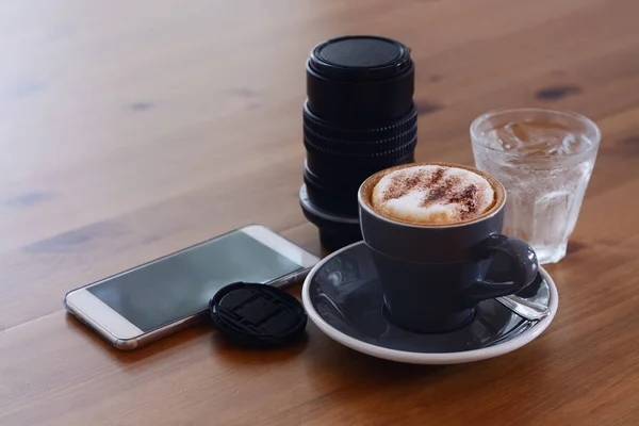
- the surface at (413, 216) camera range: 85.8 centimetres
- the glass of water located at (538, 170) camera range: 96.8 centimetres
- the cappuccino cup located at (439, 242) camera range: 84.8 centimetres
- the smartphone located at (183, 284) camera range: 94.6 centimetres
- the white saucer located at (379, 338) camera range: 88.7 centimetres
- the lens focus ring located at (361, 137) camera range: 94.7 centimetres
